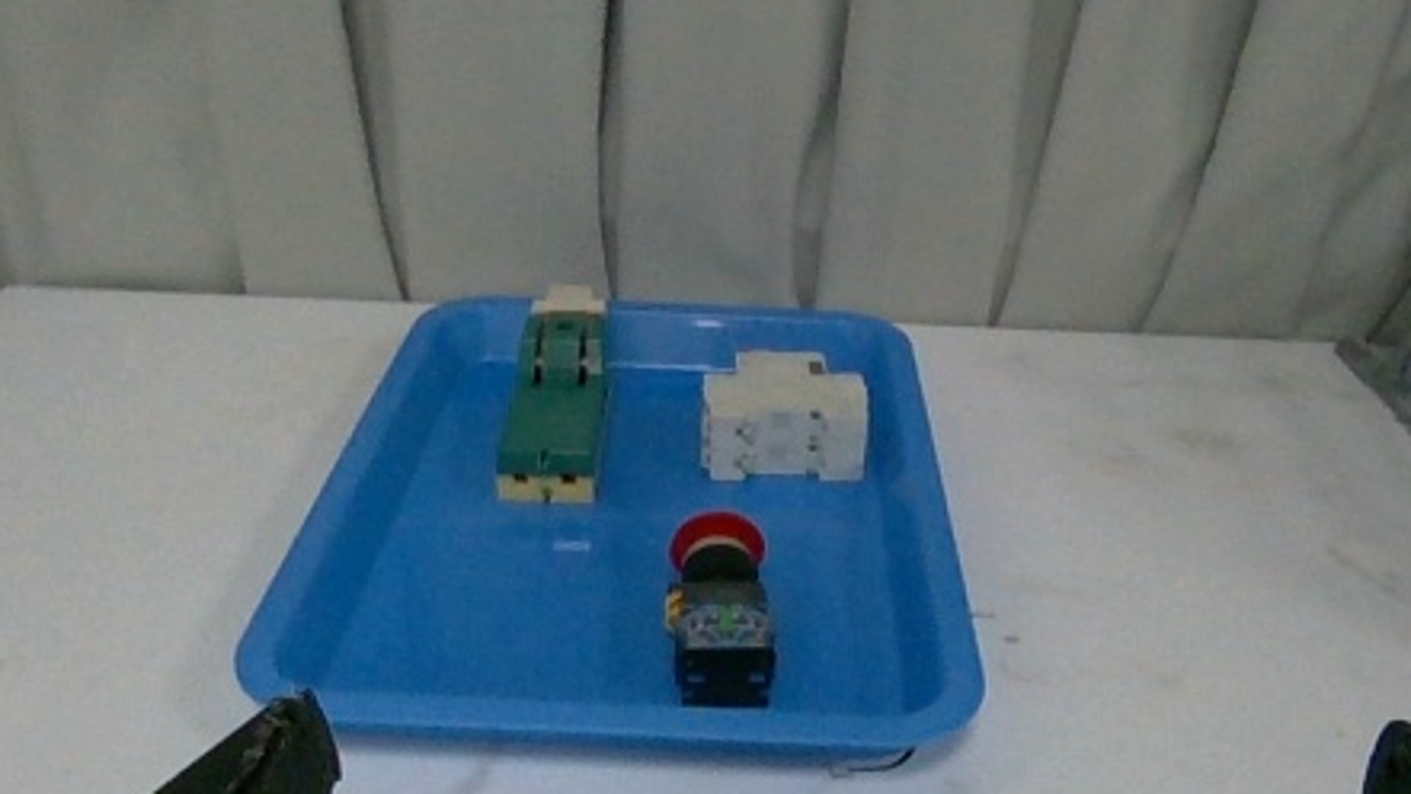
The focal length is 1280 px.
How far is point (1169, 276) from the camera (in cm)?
72.8
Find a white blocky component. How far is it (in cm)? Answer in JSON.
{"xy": [782, 414], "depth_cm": 59.2}
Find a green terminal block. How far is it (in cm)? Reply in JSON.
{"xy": [545, 462], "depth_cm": 57.3}
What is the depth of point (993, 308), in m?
0.749
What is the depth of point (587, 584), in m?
0.536
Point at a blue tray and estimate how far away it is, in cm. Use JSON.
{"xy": [446, 613], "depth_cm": 51.6}
